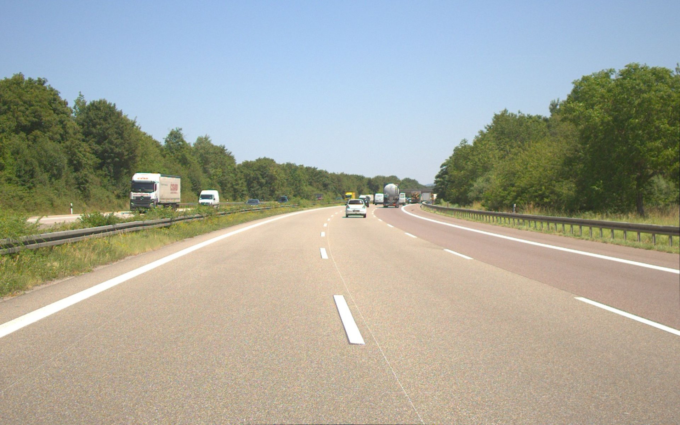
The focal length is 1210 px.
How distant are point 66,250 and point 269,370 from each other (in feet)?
56.0

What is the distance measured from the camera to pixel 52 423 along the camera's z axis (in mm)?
8261

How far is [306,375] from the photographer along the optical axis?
10597mm

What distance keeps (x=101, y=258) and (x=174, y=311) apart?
10.9 m

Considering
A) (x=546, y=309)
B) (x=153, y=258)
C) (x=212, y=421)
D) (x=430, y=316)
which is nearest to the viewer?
(x=212, y=421)

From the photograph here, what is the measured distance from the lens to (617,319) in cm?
1612

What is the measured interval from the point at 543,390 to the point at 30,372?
4478 millimetres

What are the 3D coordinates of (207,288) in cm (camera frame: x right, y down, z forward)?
(-223, 136, 2076)

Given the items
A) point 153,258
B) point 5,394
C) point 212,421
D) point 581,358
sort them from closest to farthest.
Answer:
point 212,421
point 5,394
point 581,358
point 153,258

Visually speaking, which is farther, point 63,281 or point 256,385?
point 63,281

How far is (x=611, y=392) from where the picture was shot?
1001 cm

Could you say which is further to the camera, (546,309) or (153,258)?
(153,258)

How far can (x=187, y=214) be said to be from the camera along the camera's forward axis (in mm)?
50700

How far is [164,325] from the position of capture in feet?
47.8

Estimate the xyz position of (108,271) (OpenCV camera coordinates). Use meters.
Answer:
(-4.72, 1.29, 24.93)

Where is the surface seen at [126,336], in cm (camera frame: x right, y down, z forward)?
(-233, 140, 1336)

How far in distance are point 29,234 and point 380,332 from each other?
11880 mm

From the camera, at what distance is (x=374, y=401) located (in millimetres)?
9302

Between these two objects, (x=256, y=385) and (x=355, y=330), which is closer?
(x=256, y=385)

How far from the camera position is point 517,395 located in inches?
380

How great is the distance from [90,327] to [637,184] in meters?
64.6

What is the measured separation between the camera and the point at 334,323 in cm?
1511

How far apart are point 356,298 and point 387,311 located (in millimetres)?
2290
